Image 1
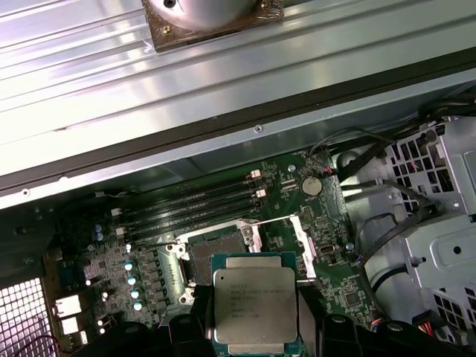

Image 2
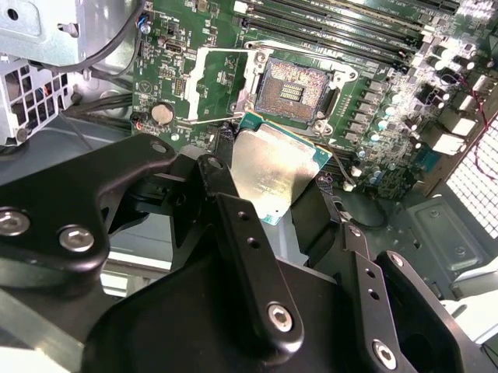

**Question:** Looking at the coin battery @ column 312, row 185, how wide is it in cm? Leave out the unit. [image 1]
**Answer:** 2.1

